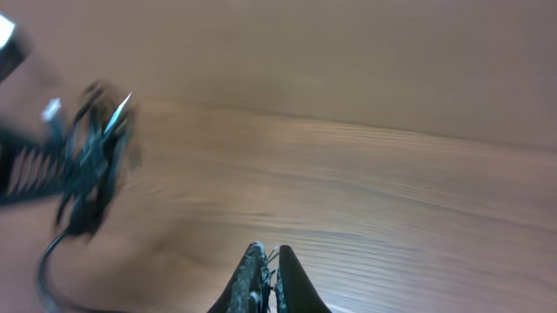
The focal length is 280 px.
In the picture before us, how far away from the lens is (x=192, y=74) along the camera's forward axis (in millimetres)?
669

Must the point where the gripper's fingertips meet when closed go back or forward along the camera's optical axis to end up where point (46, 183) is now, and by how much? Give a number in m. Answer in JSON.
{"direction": "forward", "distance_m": 0.110}

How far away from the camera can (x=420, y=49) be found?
46.4cm

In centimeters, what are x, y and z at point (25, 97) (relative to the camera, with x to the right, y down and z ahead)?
(-76.8, -17.6, 85.9)

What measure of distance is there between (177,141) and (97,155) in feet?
1.493

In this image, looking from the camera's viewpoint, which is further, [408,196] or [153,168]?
[153,168]

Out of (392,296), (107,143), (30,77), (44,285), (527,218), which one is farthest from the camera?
(30,77)

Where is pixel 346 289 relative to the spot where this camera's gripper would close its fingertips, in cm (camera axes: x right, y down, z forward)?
(11.2, 17.8, 34.7)

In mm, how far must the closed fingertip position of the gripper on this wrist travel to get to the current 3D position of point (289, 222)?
437

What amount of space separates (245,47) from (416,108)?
14.23 inches

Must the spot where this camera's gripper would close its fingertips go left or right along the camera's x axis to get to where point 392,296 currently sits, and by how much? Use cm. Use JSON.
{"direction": "right", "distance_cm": 17.8}

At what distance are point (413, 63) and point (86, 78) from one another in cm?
85.8

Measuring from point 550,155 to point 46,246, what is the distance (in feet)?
3.269

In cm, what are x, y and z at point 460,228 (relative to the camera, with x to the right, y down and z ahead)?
(31.3, 12.4, 47.4)

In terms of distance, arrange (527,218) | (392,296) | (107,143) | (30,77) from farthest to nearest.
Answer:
(30,77) → (527,218) → (392,296) → (107,143)

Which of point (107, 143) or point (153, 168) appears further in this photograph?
point (153, 168)

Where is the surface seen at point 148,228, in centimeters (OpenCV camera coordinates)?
(-25.1, 14.4, 55.3)

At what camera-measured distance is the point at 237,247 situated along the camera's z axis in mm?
507

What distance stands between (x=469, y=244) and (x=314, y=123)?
0.375m

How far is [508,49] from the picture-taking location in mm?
425

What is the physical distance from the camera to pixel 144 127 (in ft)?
2.388

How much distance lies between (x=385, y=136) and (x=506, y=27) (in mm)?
269

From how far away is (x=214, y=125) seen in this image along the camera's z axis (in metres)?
0.698

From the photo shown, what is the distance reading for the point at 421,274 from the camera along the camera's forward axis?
17.34 inches

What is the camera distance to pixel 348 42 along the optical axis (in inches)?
19.36

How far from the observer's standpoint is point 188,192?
1.936 ft

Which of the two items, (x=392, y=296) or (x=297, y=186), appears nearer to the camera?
(x=392, y=296)
